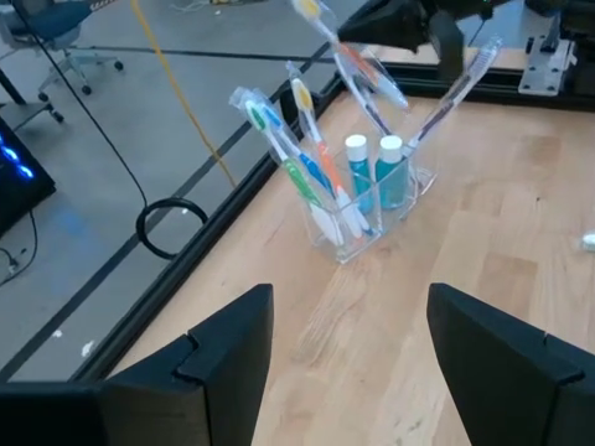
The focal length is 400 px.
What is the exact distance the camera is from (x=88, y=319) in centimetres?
156.1

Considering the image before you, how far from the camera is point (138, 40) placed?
376.8cm

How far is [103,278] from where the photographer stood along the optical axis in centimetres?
170.4

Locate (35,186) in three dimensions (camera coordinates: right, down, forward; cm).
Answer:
(-140.6, -19.6, 219.3)

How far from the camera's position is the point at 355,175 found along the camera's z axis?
44.5cm

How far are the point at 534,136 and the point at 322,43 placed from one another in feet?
8.76

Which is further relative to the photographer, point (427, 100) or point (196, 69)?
point (196, 69)

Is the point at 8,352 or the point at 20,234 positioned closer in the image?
the point at 8,352

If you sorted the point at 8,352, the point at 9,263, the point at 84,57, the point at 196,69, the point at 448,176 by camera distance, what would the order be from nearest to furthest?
the point at 448,176, the point at 8,352, the point at 9,263, the point at 196,69, the point at 84,57

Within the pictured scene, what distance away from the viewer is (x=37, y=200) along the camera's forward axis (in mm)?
2215

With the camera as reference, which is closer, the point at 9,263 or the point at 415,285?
the point at 415,285

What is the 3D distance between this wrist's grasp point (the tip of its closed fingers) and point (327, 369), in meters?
0.27

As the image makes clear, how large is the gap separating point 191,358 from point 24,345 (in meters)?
1.85

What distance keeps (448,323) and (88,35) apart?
16.349 feet

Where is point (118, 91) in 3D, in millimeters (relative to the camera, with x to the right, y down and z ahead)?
(-1351, -998, 3079)

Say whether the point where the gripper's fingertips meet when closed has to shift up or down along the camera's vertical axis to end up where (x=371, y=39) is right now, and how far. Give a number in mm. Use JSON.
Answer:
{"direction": "up", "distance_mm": 202}

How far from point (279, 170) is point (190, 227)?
4.249ft

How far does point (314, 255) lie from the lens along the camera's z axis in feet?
1.48

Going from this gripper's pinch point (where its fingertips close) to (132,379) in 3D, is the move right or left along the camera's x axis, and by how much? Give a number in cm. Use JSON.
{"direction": "left", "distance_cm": 3.8}

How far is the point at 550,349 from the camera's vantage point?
66 millimetres

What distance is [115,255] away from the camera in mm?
1773

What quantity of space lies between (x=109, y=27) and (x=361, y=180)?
15.341 ft

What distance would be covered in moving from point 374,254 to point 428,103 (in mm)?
308

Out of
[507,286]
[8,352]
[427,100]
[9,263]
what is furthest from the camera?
[9,263]

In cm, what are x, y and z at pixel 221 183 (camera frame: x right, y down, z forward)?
(-37.4, -19.2, 200.1)

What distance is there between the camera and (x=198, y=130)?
2367mm

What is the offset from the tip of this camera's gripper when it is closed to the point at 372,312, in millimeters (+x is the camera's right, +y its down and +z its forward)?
(59, 67, 275)
